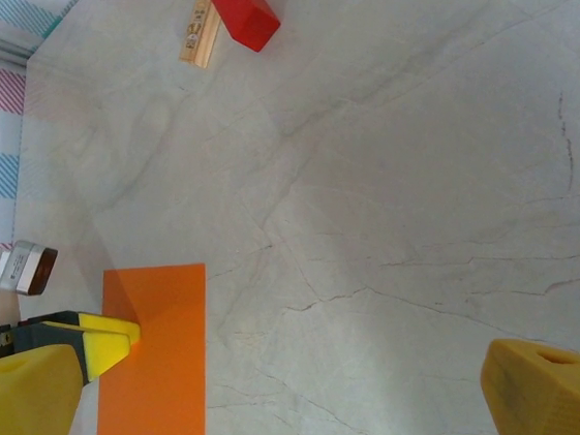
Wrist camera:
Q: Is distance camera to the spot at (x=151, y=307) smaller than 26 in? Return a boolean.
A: true
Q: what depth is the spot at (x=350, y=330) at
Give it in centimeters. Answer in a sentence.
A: From where the picture was taken, the spot at (x=350, y=330) is about 24.8 cm away.
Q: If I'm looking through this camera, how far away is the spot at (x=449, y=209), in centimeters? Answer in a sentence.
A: In camera coordinates, the spot at (x=449, y=209) has a depth of 21.8 cm.
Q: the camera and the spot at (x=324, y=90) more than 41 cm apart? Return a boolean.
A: false
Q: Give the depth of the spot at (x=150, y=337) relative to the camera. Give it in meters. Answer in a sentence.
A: The camera sees the spot at (x=150, y=337) at a depth of 0.387 m.
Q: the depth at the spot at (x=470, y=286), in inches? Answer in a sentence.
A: The distance between the lens and the spot at (x=470, y=286) is 8.1 in.
